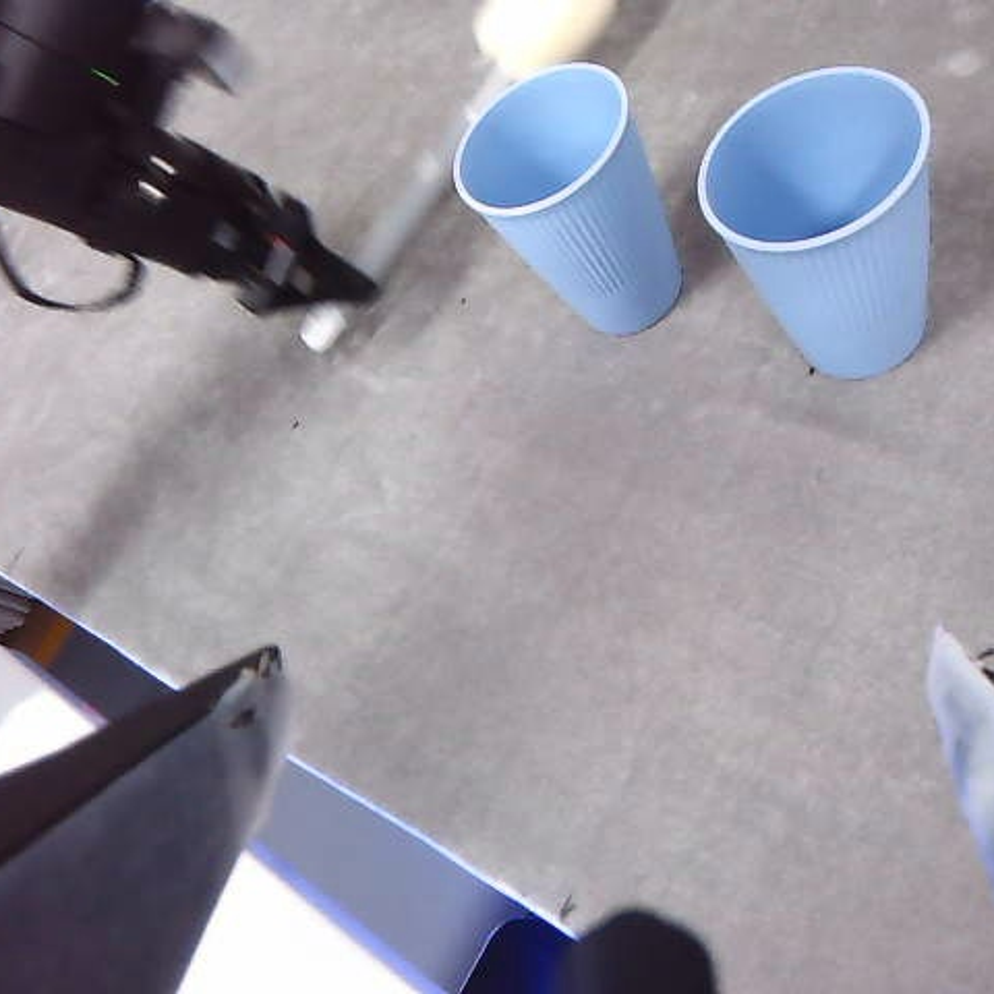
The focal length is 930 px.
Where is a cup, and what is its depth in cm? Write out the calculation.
Pixel: (814, 195)
Edges: (813, 71), (813, 365)
Size in pixels = 365 - 71 = 294 px
Real size ~ 11.6 cm
Depth = focal length * real size / size in pixels = 930 * 11.6 / 294 = 36.7 cm
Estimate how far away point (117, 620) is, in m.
0.532
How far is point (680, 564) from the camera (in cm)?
40.6
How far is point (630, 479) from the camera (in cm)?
43.6
